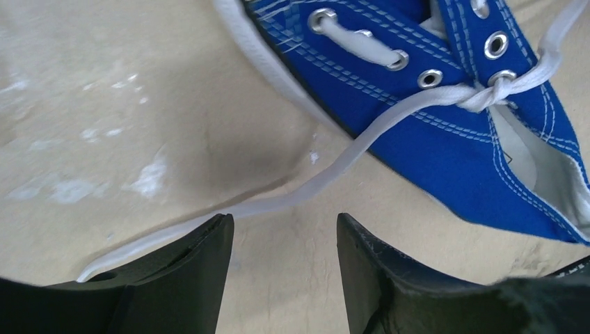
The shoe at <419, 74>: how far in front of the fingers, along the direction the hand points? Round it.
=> 3 cm from the fingertips.
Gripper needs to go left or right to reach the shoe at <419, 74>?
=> Pretty sure it's right.
